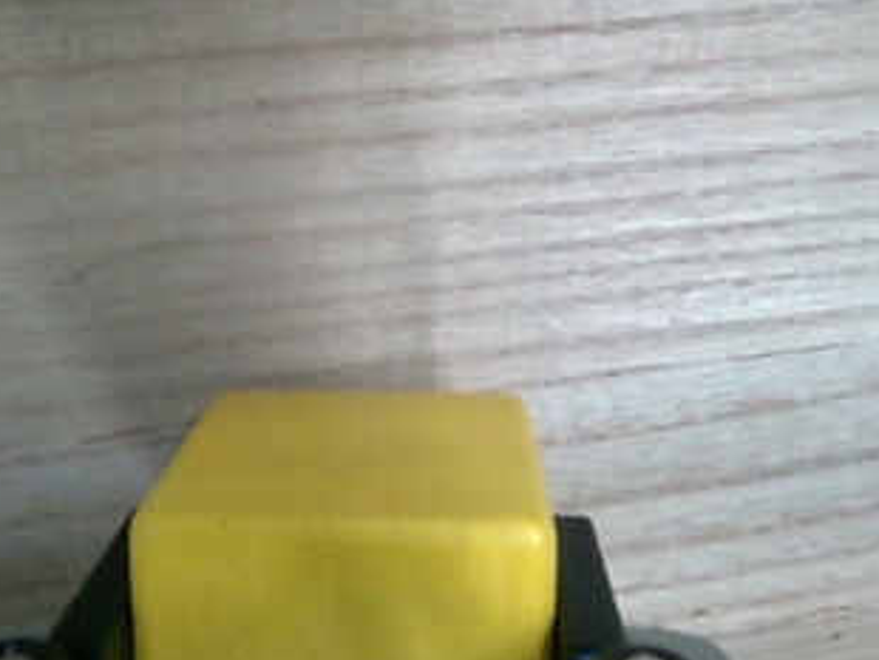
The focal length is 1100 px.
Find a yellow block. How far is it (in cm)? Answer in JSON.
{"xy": [338, 553], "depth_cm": 12.3}
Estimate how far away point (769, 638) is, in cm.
21.0
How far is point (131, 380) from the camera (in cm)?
19.7
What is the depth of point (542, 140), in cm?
19.9
